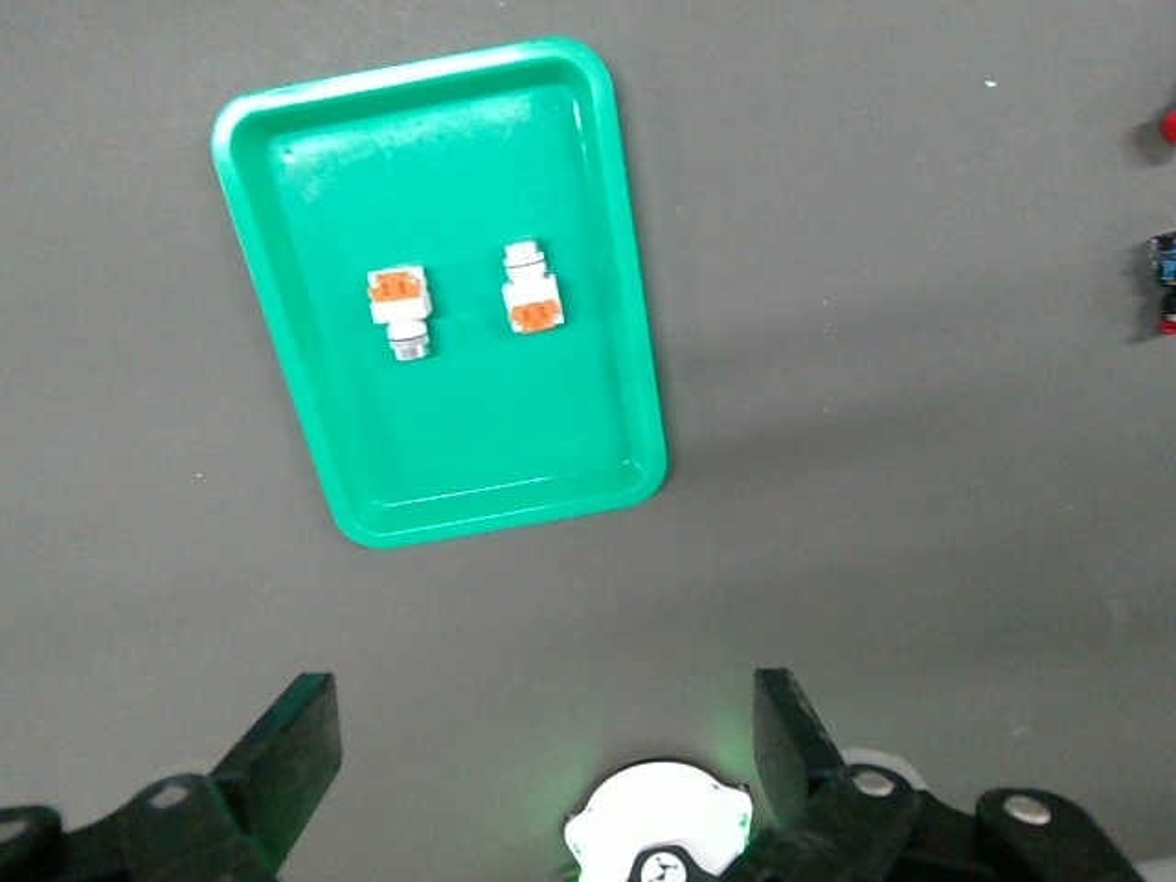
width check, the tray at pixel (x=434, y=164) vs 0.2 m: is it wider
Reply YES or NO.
YES.
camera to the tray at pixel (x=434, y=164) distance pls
0.494 m.
